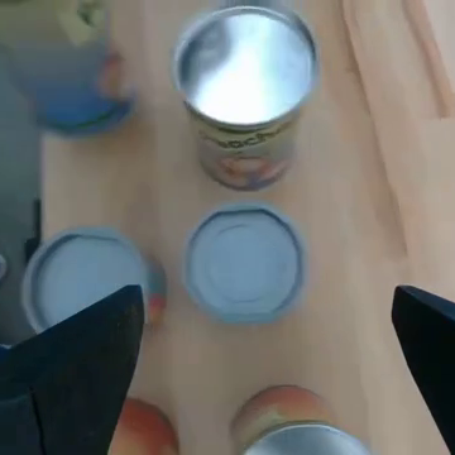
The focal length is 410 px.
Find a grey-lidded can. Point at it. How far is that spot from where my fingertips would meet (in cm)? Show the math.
Where the fingertips would meet: pixel (274, 299), depth ~ 10.9 cm
Grey-lidded can: pixel (243, 263), depth ~ 21.1 cm
Ahead = object depth - fingertip depth = 21.1 - 10.9 = 10.2 cm
Right of the fingertips ~ -0.6 cm
Down from the fingertips ~ -0.1 cm
Distance = sqrt(ahead**2 + right**2 + down**2) = sqrt(10.2**2 + (-0.6)**2 + (-0.1)**2) = 10.2 cm
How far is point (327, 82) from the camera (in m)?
0.46
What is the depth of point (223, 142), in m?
0.21
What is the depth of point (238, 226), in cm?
21.7
